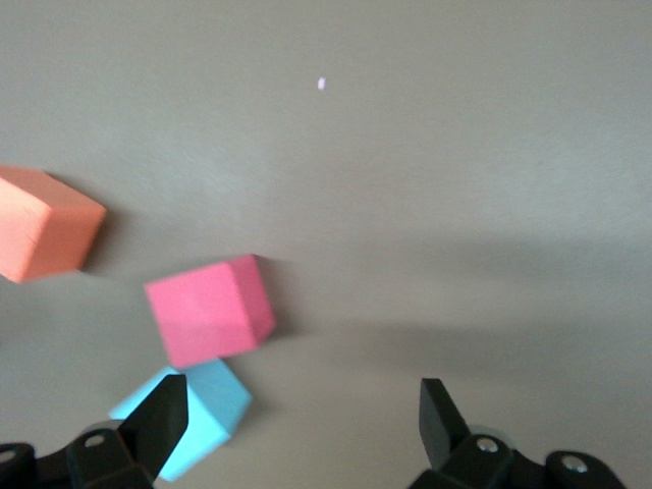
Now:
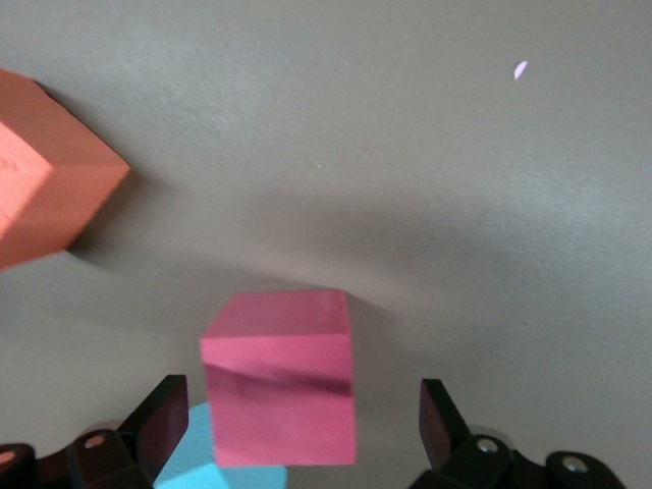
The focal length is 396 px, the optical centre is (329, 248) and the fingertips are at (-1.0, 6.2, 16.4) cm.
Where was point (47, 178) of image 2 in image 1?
[50, 215]
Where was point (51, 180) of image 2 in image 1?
[53, 216]
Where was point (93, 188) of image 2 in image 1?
[83, 222]
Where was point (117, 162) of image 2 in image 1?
[97, 206]
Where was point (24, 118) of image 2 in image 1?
[32, 184]
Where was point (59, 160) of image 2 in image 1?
[56, 204]
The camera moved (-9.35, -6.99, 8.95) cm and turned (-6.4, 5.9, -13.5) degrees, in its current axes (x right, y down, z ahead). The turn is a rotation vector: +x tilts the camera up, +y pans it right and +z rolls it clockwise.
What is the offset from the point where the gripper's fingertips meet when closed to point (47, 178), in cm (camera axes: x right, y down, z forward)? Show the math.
Match in image 1: (50, 215)
Lens distortion: small
With the camera's turn undone = (50, 215) rotated by (6.4, -5.9, 13.5) degrees = (-1, 88)
Shift in y = 88 − 178 = -90 px
Pixels from centre = 88 − 248 = -160 px
Depth = (focal length × move down − pixels from centre × move ahead) ÷ shift = (396 × (-6.99) − (-160) × 8.95) ÷ (-90) = (-2768.04 − (-1432)) ÷ (-90) = -1336.04 ÷ (-90) = 14.8 cm
Right of the camera = (x − centre x) × depth ÷ focal length = (47 − 329) × 14.8 ÷ 396 = -10.5 cm
Down from the camera = (y − centre y) × depth ÷ focal length = (178 − 248) × 14.8 ÷ 396 = -2.6 cm
Offset = (right, down, depth) − fingertips = (-10.5, -2.6, 14.8) − (-1.0, 6.2, 16.4) = (-9.5, -8.8, -1.6) cm
Between the fingers? no
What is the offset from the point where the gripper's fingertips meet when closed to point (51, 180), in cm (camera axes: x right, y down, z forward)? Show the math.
Match in image 1: (53, 216)
Lens distortion: small
With the camera's turn undone = (53, 216) rotated by (6.4, -5.9, 13.5) degrees = (2, 90)
Shift in y = 90 − 180 = -90 px
Pixels from centre = 90 − 248 = -158 px
Depth = (focal length × move down − pixels from centre × move ahead) ÷ shift = (396 × (-6.99) − (-158) × 8.95) ÷ (-90) = (-2768.04 − (-1414.1)) ÷ (-90) = -1353.94 ÷ (-90) = 15.0 cm
Right of the camera = (x − centre x) × depth ÷ focal length = (51 − 329) × 15.0 ÷ 396 = -10.5 cm
Down from the camera = (y − centre y) × depth ÷ focal length = (180 − 248) × 15.0 ÷ 396 = -2.6 cm
Offset = (right, down, depth) − fingertips = (-10.5, -2.6, 15.0) − (-1.0, 6.2, 16.4) = (-9.5, -8.8, -1.4) cm
Between the fingers? no
